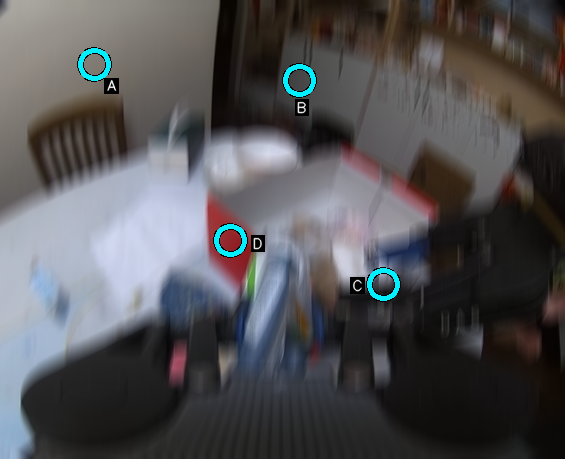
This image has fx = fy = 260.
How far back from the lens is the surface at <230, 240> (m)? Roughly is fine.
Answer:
about 0.30 m
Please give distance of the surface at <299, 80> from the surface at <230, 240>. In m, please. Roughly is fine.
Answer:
about 2.35 m
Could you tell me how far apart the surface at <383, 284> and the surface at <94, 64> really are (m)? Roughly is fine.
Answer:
about 1.21 m
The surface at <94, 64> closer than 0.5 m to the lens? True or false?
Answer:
false
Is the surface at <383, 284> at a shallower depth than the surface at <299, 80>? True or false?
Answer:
true
